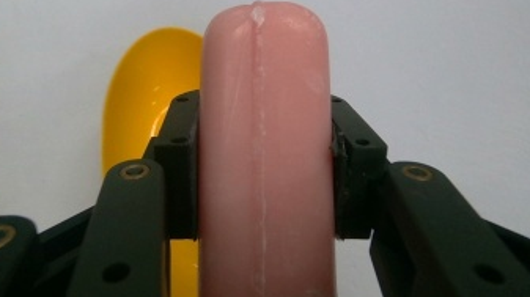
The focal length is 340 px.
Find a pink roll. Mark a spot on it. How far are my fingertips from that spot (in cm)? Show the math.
Where the fingertips would meet: pixel (264, 133), depth ≈ 11.2 cm
Pink roll: pixel (265, 115), depth ≈ 7.6 cm
Forward = object depth − fingertip depth = 7.6 − 11.2 = -3.6 cm
Right of the fingertips ≈ -0.3 cm
Down from the fingertips ≈ -0.5 cm
Straight-line distance = √(forward² + right² + down²) = √((-3.6)² + (-0.3)² + (-0.5)²) = 3.6 cm
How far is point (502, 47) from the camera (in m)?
0.24
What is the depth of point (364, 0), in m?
0.24
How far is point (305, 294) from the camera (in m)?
0.07
